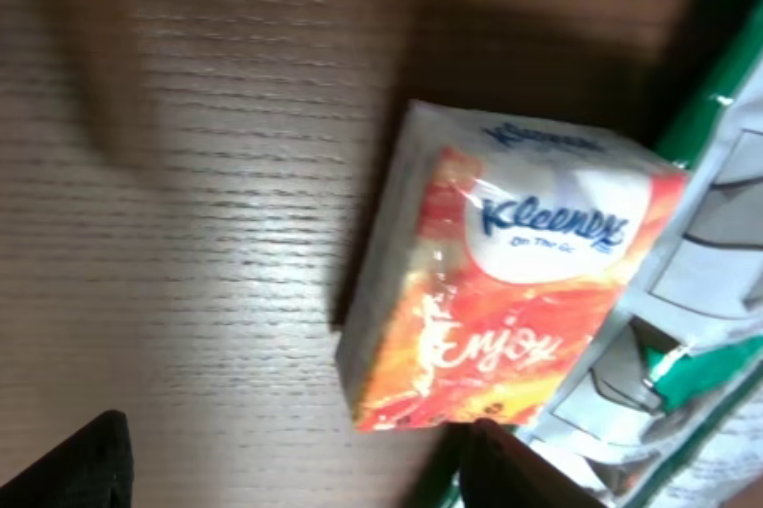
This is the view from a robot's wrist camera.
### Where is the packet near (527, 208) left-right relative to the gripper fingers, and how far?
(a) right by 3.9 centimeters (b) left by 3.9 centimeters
(a)

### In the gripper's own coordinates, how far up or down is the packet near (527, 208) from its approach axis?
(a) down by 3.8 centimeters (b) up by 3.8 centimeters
(b)

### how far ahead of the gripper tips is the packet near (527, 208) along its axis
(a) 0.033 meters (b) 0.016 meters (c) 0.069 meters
(b)

